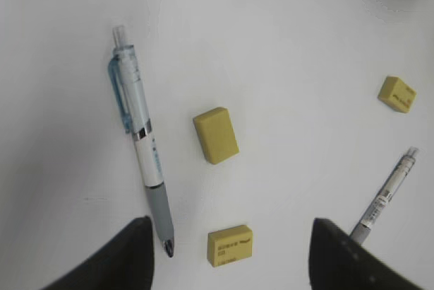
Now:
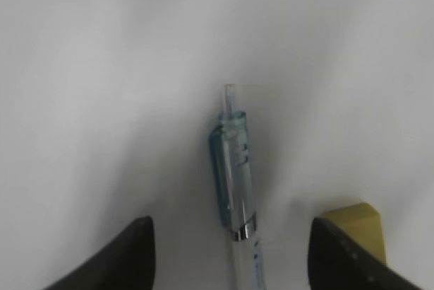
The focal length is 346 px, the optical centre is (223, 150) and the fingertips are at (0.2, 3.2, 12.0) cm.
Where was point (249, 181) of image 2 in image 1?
[143, 95]
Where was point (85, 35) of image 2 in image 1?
out of view
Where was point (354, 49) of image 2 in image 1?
out of view
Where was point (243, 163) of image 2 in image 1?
[136, 81]
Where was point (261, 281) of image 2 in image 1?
[160, 167]
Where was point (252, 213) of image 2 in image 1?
[148, 119]
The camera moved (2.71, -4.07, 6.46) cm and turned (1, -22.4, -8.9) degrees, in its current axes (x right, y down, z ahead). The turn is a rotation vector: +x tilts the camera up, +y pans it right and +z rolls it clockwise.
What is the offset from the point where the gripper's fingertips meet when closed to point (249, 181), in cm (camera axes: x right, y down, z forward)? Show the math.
Match in image 1: (143, 95)
Lens distortion: small
Without the rotation = (143, 95) rotated by (-1, 22.4, 8.9) degrees = (289, 101)
Shift in y = 101 - 181 = -80 px
Pixels from centre = 101 - 150 = -49 px
Depth = (focal length * move down - pixels from centre * move ahead) / shift = (346 * (-4.07) - (-49) * 6.46) / (-80) = (-1408.22 - (-316.54)) / (-80) = -1091.68 / (-80) = 13.6 cm
Right of the camera = (x - centre x) * depth / focal length = (249 - 223) * 13.6 / 346 = 1.0 cm
Down from the camera = (y - centre y) * depth / focal length = (181 - 150) * 13.6 / 346 = 1.2 cm
From the fingertips = (right, down, depth) - fingertips = (1.0, 1.2, 13.6) - (0.2, 3.2, 12.0) = (0.8, -2.0, 1.6) cm
Between the fingers? no
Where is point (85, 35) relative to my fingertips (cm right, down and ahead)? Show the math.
Match in image 1: out of view, so can't triangulate
Depth by eye ~ 12.2 cm
Right of the camera = (x - centre x) * depth / focal length = (85 - 223) * 12.2 / 346 = -4.9 cm
Down from the camera = (y - centre y) * depth / focal length = (35 - 150) * 12.2 / 346 = -4.1 cm
From the fingertips = (right, down, depth) - fingertips = (-4.9, -4.1, 12.2) - (0.2, 3.2, 12.0) = (-5.1, -7.3, 0.2) cm
Between the fingers? no
